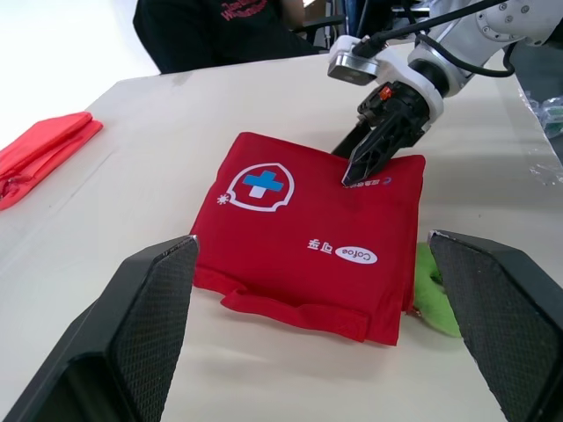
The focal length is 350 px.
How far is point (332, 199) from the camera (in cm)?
28.6
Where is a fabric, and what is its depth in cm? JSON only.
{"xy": [303, 251], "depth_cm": 25.7}
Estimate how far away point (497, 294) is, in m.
0.071
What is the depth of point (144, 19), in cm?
80.1
